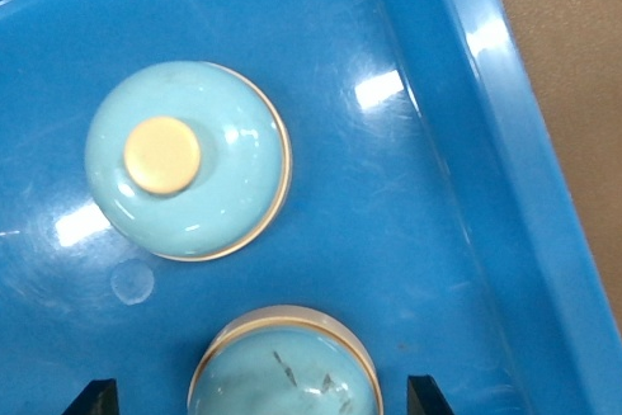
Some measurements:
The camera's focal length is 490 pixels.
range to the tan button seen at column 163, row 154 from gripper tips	8.5 cm.
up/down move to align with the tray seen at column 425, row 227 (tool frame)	5.2 cm up.
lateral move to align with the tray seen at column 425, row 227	5.6 cm to the right.
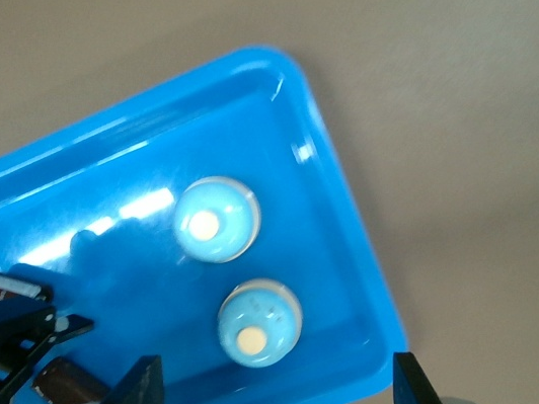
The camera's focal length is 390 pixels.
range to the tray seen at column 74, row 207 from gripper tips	24.0 cm.
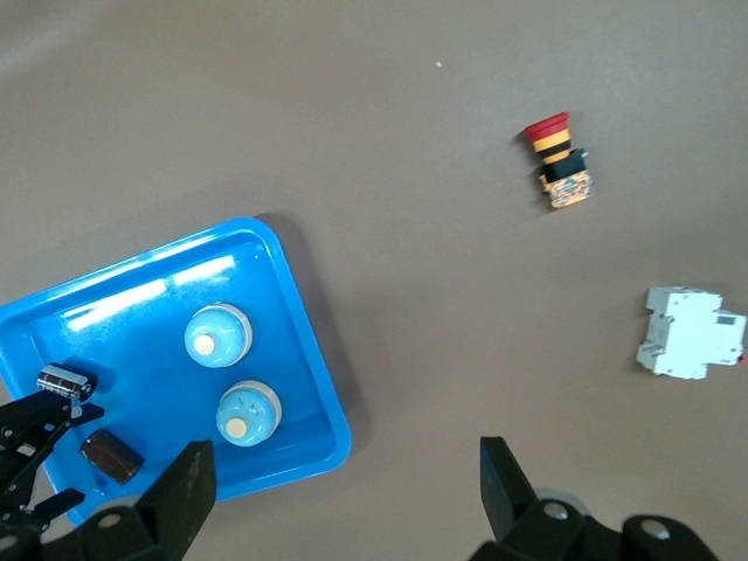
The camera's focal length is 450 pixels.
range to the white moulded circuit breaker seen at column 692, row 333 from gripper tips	36.7 cm.
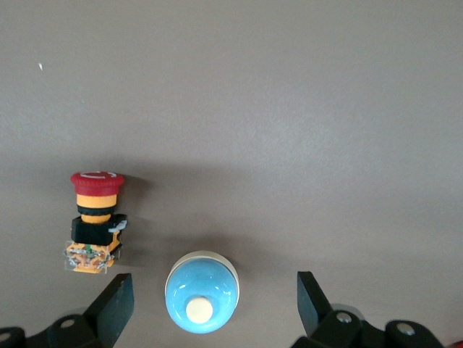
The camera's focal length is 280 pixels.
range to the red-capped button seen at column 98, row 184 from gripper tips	11.4 cm.
